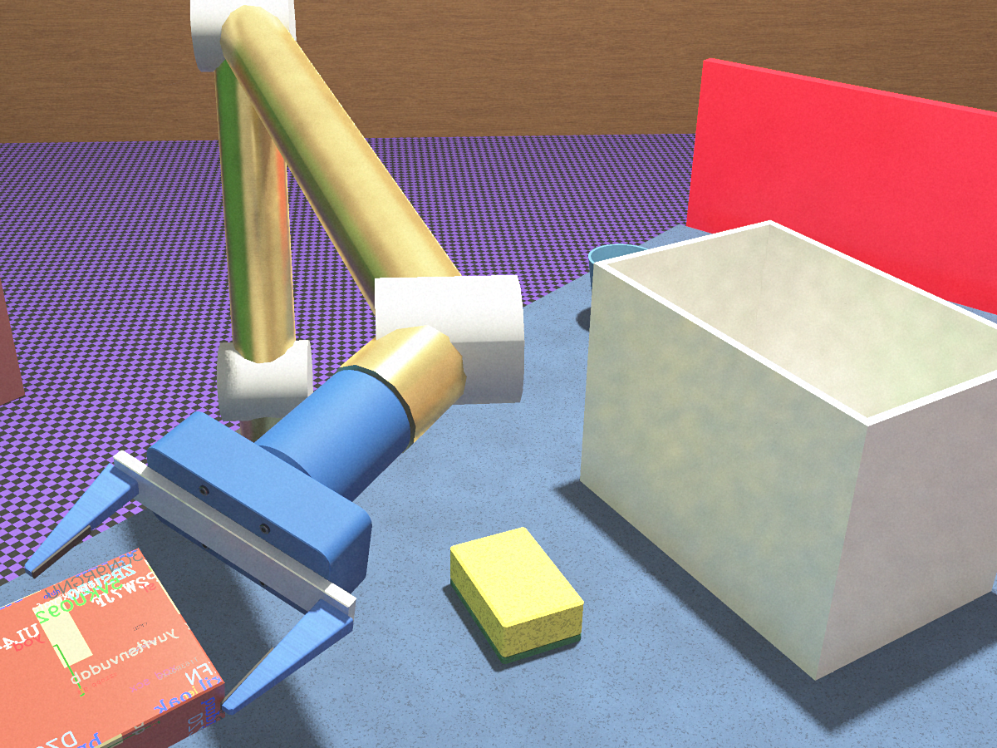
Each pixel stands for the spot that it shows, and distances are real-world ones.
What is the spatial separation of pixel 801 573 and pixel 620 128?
3.59 m

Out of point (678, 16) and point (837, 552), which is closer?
point (837, 552)

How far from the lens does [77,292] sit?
2.97 metres

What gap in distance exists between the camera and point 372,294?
643 millimetres

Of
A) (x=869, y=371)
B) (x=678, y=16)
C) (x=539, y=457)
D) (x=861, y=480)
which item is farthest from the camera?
(x=678, y=16)

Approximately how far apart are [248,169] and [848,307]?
0.52 m

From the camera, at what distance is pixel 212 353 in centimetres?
268.7

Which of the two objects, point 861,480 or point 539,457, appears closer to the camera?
point 861,480

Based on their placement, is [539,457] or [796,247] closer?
[796,247]

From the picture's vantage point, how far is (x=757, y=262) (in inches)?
41.35

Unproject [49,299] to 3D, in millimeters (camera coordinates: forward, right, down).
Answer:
(2926, -1155, -191)

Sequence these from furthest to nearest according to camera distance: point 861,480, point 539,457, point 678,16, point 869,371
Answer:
1. point 678,16
2. point 539,457
3. point 869,371
4. point 861,480

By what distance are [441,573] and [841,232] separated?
0.85m

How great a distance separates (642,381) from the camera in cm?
93.4

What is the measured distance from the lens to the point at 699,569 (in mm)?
929

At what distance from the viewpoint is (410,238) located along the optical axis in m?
0.65

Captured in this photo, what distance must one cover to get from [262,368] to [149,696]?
567mm

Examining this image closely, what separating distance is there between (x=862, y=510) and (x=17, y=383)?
2136mm

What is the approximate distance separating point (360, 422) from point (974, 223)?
1110mm

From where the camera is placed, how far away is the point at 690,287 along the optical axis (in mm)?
1018

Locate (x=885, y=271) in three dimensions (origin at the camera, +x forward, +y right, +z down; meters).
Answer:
(1.505, 0.512, -0.136)

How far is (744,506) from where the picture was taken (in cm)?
85.9

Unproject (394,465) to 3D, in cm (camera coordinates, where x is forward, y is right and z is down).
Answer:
(107.6, -9.9, 8.6)
